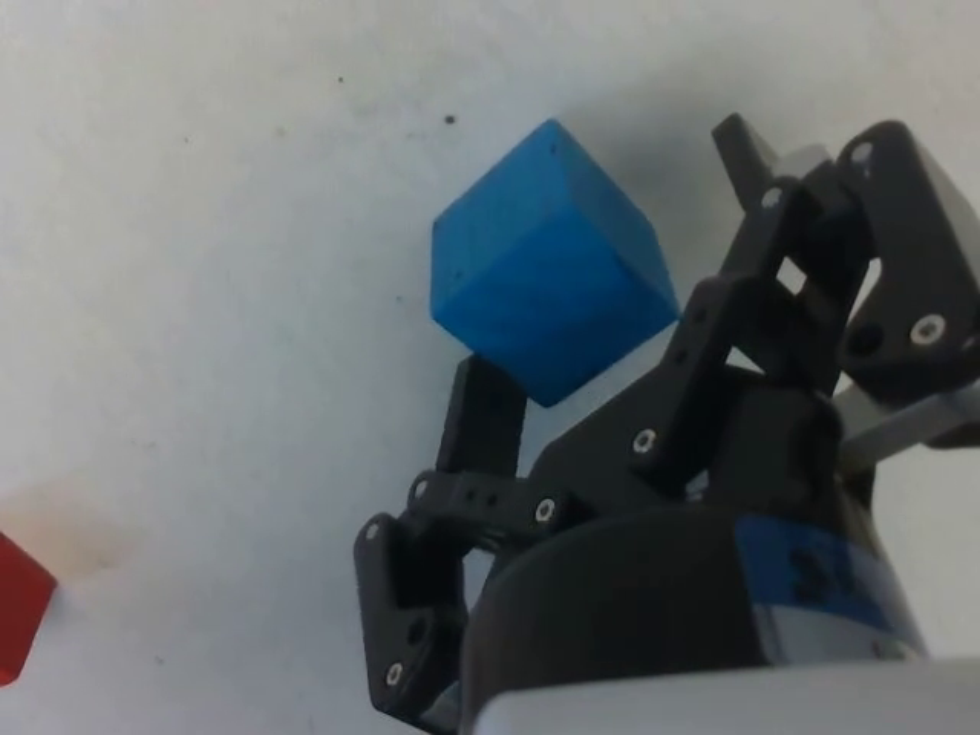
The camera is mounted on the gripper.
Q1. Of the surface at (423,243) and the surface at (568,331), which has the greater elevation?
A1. It's the surface at (568,331).

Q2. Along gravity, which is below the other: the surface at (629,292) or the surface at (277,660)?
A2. It's the surface at (277,660).

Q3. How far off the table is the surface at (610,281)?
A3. It's 2.4 in up.

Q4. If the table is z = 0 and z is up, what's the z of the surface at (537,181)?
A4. It's 1.5 in up.

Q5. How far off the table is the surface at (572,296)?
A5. It's 2.4 in up.

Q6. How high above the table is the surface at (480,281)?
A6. Its height is 2.3 in.

